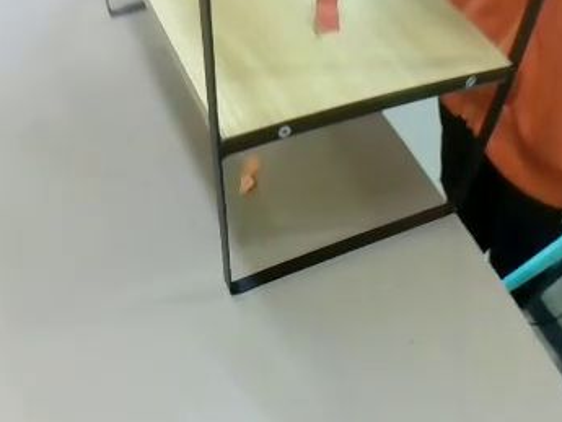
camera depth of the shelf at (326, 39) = 36.8 cm
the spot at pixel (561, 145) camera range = 60.5 cm
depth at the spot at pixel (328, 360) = 40.8 cm
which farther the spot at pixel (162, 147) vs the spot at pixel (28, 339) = the spot at pixel (162, 147)
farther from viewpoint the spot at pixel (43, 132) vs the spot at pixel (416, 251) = the spot at pixel (43, 132)
